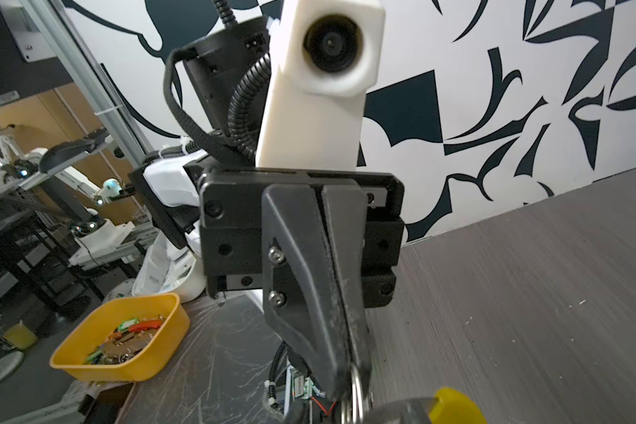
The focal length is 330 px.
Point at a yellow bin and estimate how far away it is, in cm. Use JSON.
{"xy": [142, 307], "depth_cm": 71.2}
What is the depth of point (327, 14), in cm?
11.0
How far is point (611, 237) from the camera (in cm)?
55.8
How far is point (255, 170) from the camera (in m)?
0.16
